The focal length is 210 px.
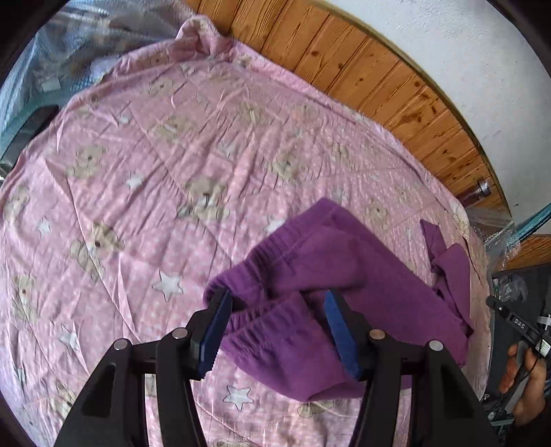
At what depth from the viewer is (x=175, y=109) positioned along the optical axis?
0.246 meters

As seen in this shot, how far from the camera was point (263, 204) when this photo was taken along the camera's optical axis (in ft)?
0.795

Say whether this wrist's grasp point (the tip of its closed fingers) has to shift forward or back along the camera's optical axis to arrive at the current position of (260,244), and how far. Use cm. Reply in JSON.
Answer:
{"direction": "forward", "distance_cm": 7.7}

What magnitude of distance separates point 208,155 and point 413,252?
0.377 metres

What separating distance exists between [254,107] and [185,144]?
0.491 ft

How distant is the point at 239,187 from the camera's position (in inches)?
9.37

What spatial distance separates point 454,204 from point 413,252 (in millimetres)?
409

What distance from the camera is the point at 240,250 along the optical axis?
211mm

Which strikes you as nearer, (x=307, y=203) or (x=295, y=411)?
(x=295, y=411)

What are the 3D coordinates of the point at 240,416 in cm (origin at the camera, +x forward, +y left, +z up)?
(14.5, 3.5, -17.1)

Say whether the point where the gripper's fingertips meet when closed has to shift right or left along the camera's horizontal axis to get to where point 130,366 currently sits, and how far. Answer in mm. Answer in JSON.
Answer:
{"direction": "left", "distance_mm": 53}

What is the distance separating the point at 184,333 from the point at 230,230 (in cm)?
15.3

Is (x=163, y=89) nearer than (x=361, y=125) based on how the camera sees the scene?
Yes

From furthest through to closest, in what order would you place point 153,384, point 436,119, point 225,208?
point 436,119
point 225,208
point 153,384

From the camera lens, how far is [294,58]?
344 mm

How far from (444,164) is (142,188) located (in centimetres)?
76.5

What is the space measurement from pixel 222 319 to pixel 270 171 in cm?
21.6

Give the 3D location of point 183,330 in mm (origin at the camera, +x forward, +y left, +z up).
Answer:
(72, 37, -37)

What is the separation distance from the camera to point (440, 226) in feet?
1.457

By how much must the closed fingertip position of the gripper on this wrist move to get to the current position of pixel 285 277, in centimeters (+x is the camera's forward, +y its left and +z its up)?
(6.8, -0.8, -0.4)

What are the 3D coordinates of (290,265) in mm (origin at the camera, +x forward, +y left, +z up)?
(204, -13, -29)

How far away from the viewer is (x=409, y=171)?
466 mm

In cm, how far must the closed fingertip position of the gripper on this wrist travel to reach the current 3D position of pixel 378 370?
8.5

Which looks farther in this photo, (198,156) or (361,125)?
(361,125)

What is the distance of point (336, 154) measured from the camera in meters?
0.342

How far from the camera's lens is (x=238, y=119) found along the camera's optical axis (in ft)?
0.928

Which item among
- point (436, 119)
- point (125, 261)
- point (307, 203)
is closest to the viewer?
point (125, 261)
